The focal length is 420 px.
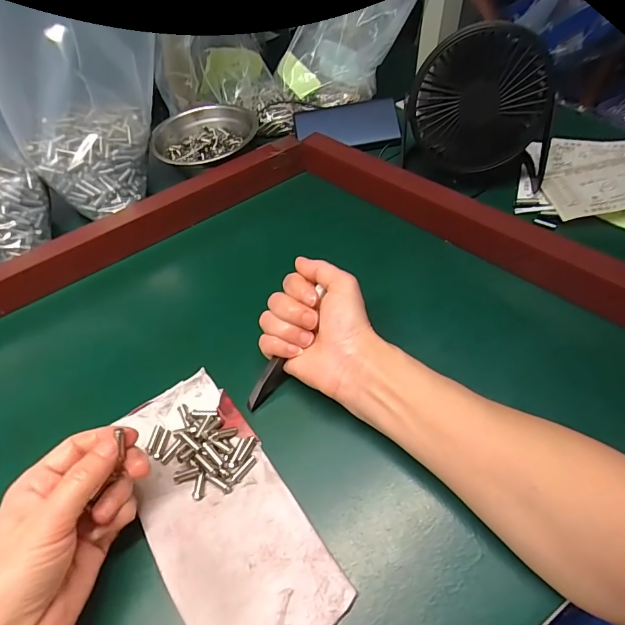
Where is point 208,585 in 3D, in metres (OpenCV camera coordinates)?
(-0.062, 0.162, 0.247)

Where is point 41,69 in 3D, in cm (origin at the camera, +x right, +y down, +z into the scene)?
(-25.4, -22.8, 39.1)

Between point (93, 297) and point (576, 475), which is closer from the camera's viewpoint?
point (576, 475)

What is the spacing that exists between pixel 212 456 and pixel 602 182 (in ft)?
1.440

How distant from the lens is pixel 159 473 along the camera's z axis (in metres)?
0.294

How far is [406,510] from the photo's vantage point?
0.264 metres

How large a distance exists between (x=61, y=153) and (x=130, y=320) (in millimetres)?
222

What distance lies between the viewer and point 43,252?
0.413 m

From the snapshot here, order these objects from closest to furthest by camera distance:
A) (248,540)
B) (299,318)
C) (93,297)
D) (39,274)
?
(248,540) < (299,318) < (39,274) < (93,297)

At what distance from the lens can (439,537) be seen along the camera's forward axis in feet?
0.827

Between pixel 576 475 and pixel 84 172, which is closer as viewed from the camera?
pixel 576 475

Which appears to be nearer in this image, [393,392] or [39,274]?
[393,392]

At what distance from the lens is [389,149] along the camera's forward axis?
479 mm

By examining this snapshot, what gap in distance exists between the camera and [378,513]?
0.265 meters

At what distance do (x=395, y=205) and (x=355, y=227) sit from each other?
0.063 meters

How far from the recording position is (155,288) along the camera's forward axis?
1.842 feet

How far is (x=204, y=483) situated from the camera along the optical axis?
283 mm

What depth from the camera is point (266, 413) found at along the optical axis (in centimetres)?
31.4

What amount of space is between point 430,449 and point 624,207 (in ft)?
1.008

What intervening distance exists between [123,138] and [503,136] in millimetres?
391

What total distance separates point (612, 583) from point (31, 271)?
0.490 metres

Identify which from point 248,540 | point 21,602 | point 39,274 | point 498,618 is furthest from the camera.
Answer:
point 39,274

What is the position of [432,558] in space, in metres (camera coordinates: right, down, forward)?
(0.071, 0.145, 0.246)
